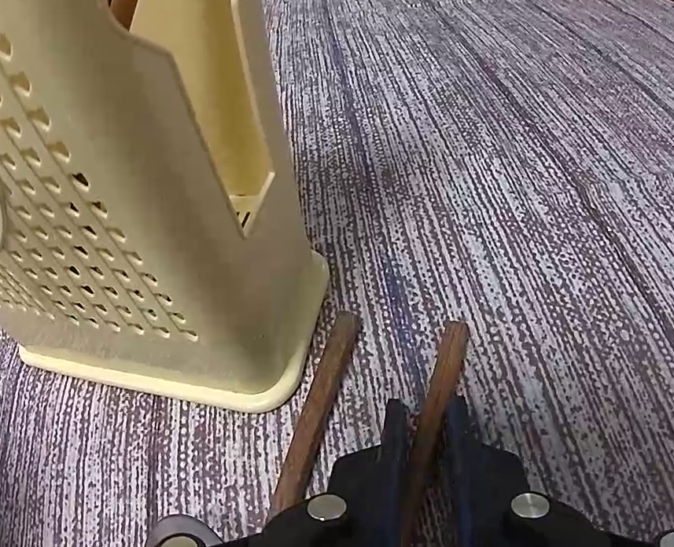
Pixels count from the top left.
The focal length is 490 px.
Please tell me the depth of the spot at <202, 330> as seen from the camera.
About 11.3 cm
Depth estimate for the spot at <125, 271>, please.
About 10.2 cm
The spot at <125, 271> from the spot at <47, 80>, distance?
About 5.1 cm
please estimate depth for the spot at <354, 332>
About 14.8 cm
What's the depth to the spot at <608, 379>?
About 12.2 cm
